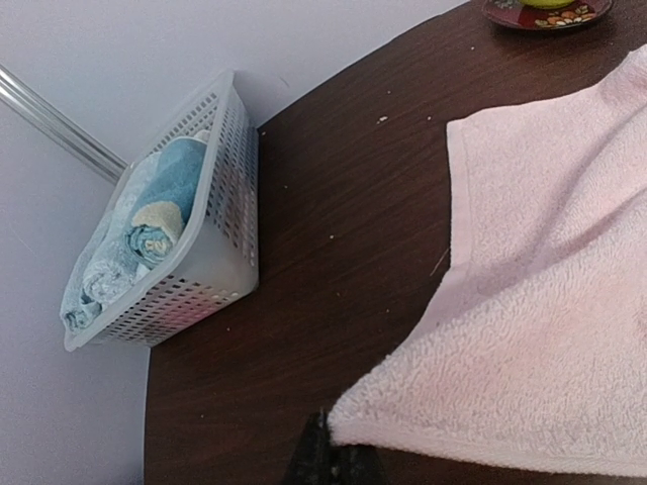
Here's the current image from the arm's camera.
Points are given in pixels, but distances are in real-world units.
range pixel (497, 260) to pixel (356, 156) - 18.4 cm
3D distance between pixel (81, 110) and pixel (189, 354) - 42.9 cm
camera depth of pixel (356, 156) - 32.4 cm
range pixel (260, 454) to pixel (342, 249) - 17.2 cm
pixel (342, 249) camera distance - 27.3 cm
